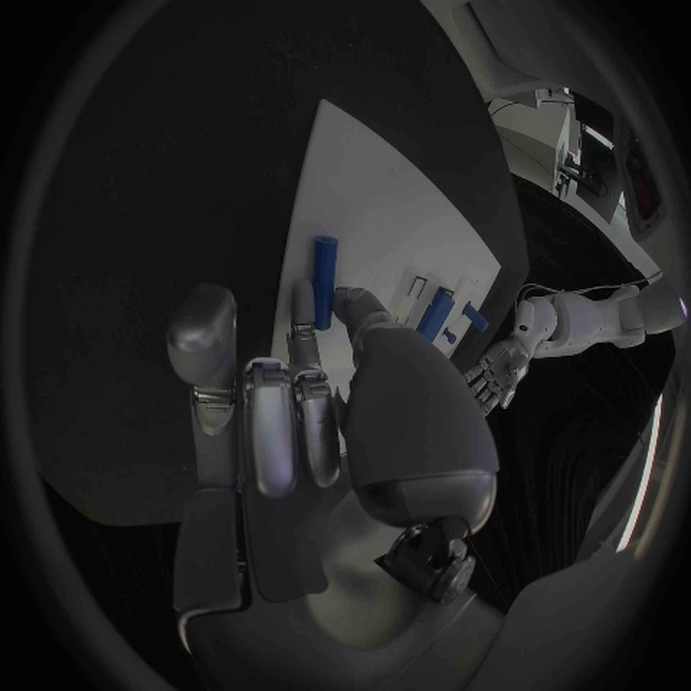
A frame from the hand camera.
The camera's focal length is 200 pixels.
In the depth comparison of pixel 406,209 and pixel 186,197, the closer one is pixel 186,197.
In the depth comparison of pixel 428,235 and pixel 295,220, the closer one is pixel 295,220.
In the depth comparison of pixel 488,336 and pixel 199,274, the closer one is pixel 199,274.
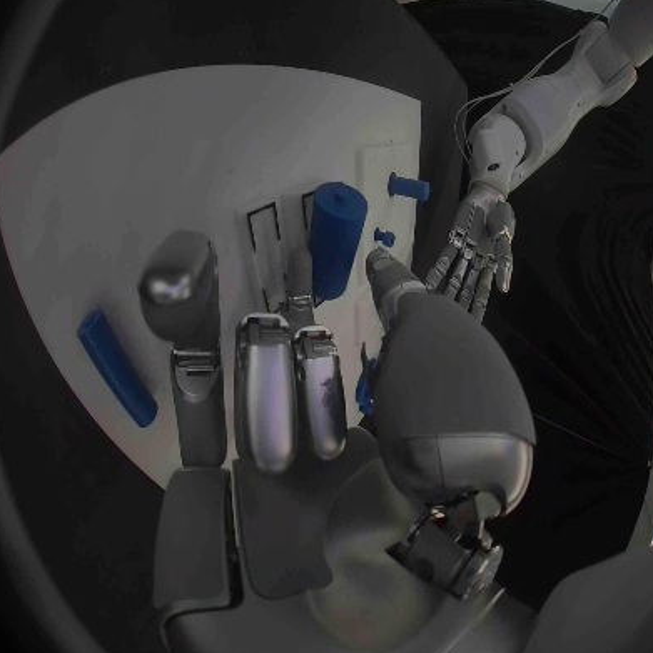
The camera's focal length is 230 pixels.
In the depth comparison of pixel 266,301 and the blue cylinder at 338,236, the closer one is the blue cylinder at 338,236.
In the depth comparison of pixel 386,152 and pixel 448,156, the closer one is pixel 386,152.
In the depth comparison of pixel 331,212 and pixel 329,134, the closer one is pixel 331,212.
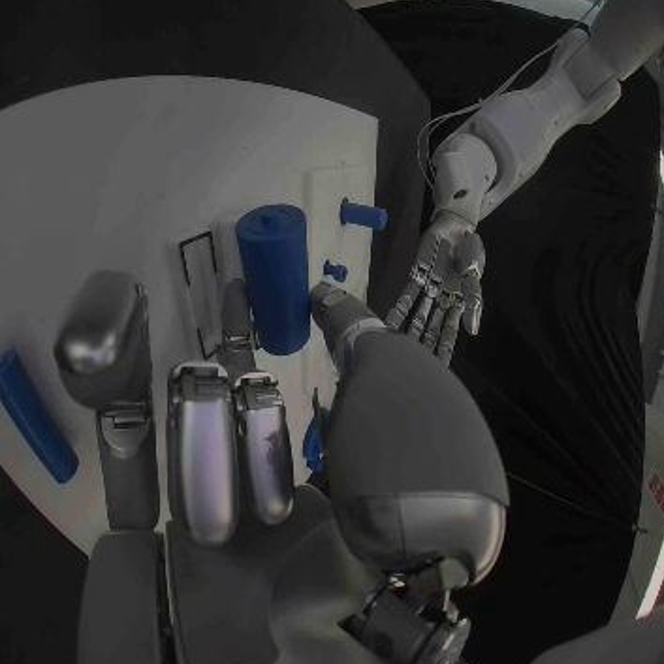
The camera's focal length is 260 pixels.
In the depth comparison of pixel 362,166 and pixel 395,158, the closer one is pixel 362,166.
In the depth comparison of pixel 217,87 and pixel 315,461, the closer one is pixel 217,87.
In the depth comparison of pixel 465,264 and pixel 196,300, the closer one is pixel 196,300.
